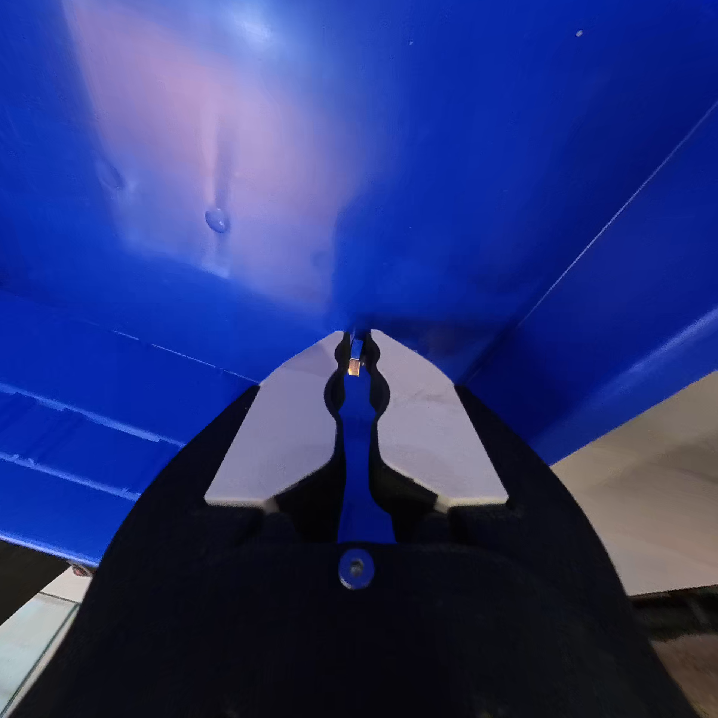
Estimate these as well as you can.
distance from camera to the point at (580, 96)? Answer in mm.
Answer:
79 millimetres.
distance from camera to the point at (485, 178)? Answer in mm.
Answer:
96 millimetres.
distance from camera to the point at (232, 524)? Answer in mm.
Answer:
59 millimetres.
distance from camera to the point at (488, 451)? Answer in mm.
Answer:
73 millimetres.
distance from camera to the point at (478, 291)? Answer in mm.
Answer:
121 millimetres.
